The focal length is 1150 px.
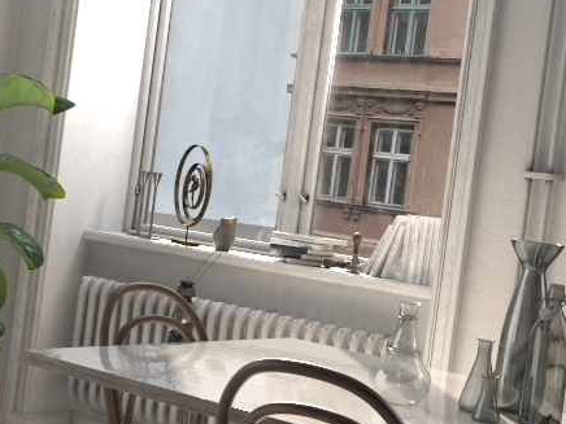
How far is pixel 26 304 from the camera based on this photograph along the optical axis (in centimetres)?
488

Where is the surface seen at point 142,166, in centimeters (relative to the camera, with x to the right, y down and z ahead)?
(-64, -21, 522)

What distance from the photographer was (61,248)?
16.1 ft

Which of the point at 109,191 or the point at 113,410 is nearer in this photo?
the point at 113,410

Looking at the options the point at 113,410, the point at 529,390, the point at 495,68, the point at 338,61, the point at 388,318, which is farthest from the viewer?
the point at 338,61

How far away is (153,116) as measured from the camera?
5.20 meters

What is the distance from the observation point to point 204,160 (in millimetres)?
5053

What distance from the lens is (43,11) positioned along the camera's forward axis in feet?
16.2

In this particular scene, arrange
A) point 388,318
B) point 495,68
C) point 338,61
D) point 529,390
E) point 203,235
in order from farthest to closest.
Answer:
point 203,235 → point 338,61 → point 388,318 → point 495,68 → point 529,390

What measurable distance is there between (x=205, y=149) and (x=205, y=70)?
0.48 meters

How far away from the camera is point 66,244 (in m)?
4.93

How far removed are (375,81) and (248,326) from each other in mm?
1098

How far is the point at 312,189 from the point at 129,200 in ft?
3.14

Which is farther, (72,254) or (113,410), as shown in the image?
(72,254)

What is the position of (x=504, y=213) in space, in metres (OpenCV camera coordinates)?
(0.69, 0.00, 3.74)

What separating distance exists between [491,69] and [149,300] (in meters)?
1.68

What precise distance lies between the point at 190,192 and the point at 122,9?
2.85ft

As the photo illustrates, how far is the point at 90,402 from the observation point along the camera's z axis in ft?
15.7

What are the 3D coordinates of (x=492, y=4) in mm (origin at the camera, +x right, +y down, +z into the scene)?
(663, -663, 3758)

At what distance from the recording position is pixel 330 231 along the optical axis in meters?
4.68

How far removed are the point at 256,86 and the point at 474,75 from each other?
1.33 meters

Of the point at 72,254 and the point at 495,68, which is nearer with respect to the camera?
the point at 495,68

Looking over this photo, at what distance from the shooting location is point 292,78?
482cm
